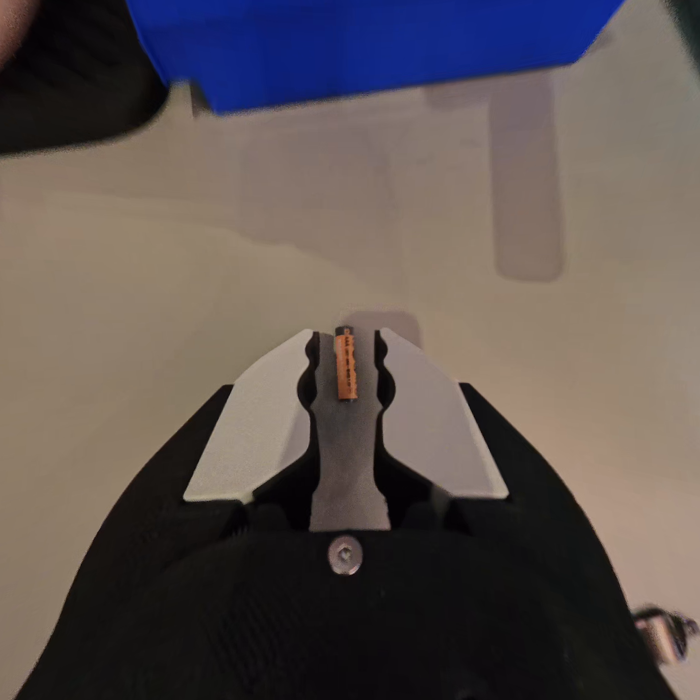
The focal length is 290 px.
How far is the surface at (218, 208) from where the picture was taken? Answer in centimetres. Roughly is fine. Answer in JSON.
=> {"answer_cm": 19}
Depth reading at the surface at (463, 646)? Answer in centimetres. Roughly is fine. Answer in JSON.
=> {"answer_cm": 4}
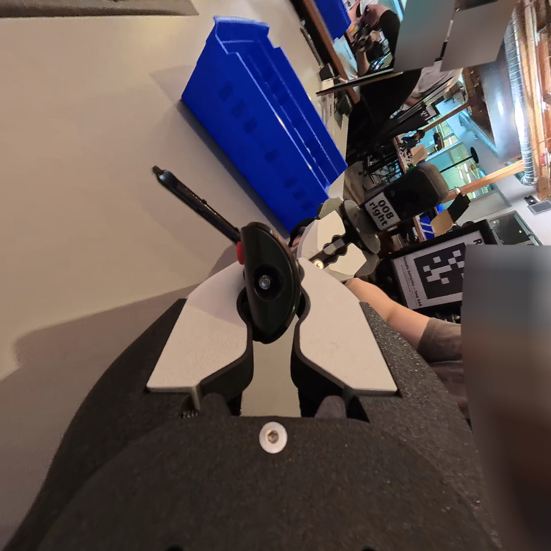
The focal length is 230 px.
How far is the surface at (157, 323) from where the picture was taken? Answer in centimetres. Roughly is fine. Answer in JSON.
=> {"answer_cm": 8}
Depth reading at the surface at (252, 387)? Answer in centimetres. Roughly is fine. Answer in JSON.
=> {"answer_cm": 26}
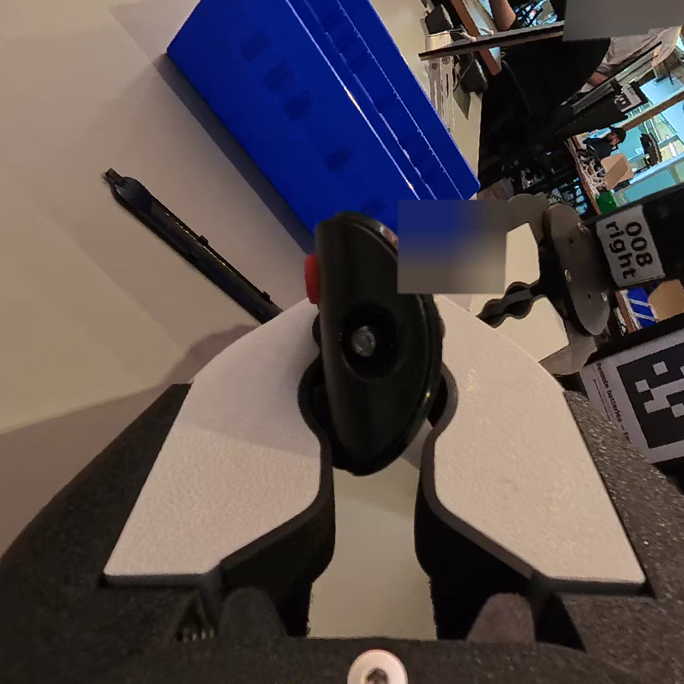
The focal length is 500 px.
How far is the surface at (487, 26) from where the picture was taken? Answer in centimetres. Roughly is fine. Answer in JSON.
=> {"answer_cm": 184}
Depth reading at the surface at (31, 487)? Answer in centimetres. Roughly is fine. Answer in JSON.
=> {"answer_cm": 21}
